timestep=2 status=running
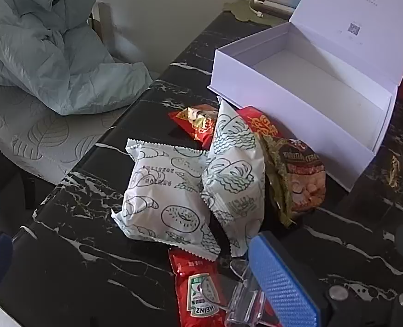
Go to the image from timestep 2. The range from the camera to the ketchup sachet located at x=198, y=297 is 19.5 cm.
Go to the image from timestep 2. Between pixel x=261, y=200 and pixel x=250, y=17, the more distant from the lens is pixel x=250, y=17.
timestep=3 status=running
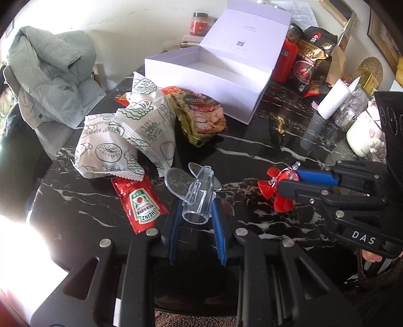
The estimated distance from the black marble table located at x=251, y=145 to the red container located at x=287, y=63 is 38.1 cm.
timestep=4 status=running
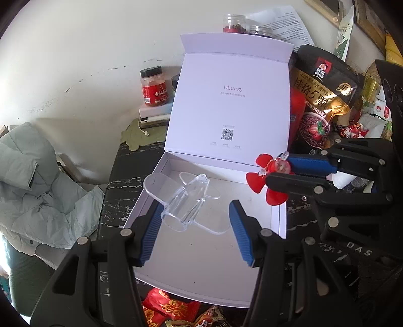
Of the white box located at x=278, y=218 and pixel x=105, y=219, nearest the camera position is the white box located at x=278, y=218.
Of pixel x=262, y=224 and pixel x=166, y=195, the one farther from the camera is pixel x=262, y=224.
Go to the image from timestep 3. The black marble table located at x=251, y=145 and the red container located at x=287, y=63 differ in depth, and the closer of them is the black marble table.
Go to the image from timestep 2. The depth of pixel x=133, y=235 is 20.9 cm.
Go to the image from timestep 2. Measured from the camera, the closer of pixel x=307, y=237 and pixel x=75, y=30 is pixel x=307, y=237.
